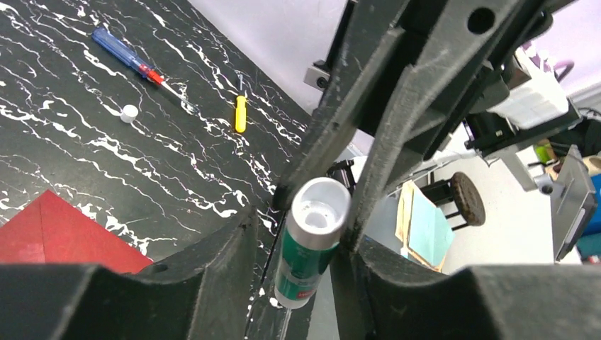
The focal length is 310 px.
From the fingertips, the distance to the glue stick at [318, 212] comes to 0.06 metres.
